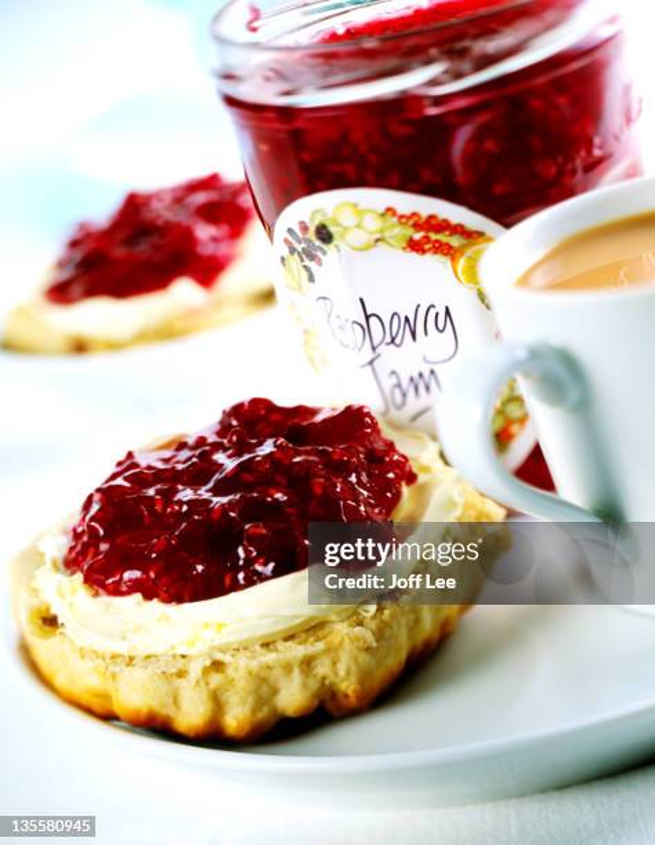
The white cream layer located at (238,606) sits 28.4 centimeters from the camera.
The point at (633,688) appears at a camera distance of 27.9 centimeters.
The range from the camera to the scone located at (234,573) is 28.7 centimeters.
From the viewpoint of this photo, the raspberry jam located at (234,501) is 29.3 centimeters away.
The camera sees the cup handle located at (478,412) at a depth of 26.7 centimeters.
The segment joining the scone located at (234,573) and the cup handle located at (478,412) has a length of 4.4 centimeters.
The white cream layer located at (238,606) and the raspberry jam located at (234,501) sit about 1.6 centimeters from each other.
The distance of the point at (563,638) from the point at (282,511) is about 4.4 centimeters.
